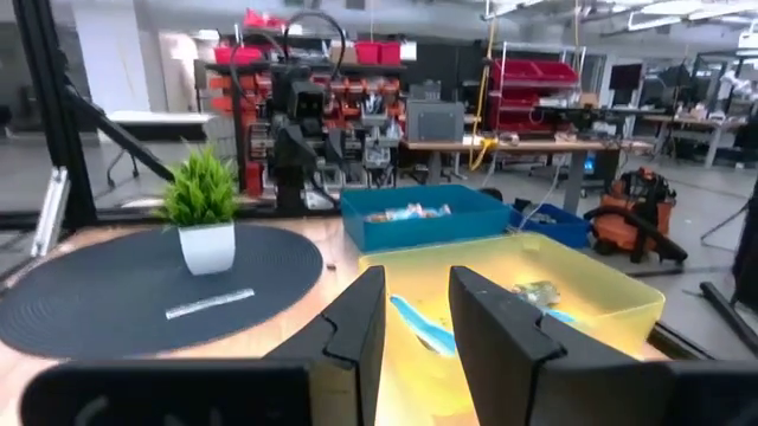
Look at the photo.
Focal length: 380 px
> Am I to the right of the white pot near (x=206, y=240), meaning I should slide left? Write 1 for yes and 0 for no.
1
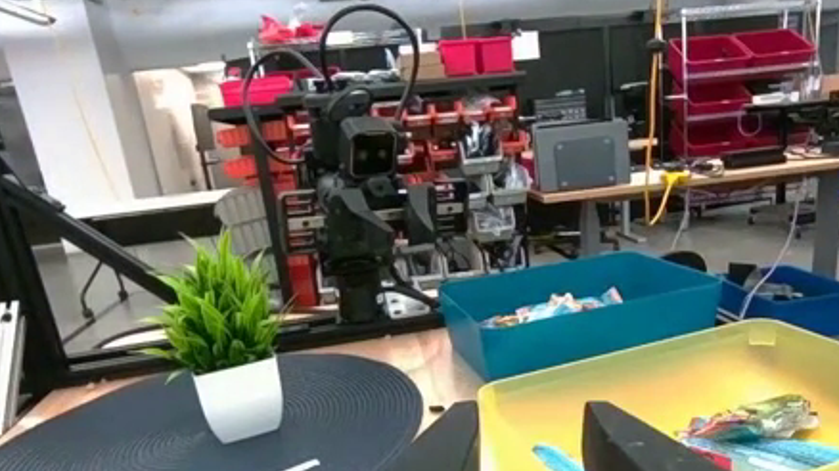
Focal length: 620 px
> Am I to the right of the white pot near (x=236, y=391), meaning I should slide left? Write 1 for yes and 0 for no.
1
